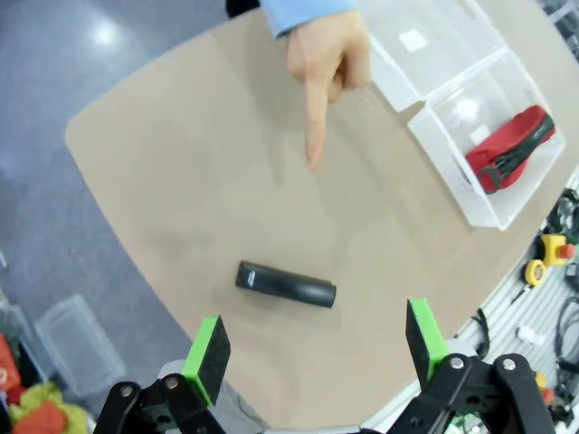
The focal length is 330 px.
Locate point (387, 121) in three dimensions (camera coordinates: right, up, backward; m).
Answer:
(0.144, 0.151, -0.459)

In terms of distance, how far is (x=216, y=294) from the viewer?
1.289 feet

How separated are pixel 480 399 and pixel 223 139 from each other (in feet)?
1.294

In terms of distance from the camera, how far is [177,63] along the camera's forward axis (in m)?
0.406

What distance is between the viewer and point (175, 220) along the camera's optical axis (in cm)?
39.1

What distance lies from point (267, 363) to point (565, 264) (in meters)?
0.873

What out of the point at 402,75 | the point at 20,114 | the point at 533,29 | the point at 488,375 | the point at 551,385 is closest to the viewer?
the point at 488,375

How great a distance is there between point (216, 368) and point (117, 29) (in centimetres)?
173.4

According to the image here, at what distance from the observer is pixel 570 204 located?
2.257ft

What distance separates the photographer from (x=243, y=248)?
0.404 m

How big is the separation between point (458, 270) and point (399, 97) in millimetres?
278

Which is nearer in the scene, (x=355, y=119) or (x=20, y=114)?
(x=355, y=119)

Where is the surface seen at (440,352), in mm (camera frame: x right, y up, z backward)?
(52, -45, -101)

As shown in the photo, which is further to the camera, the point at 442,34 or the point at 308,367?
the point at 442,34

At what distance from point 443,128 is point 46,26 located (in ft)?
6.444

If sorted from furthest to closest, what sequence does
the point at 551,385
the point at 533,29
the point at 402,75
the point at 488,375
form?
the point at 551,385, the point at 533,29, the point at 402,75, the point at 488,375

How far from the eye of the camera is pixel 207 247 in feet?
1.298

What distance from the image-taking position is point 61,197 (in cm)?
116.4

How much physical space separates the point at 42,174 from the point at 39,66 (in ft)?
1.993

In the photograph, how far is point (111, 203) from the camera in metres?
0.376

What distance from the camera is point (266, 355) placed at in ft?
1.307

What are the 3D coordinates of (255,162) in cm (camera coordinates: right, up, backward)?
(-4.5, 7.8, -41.6)
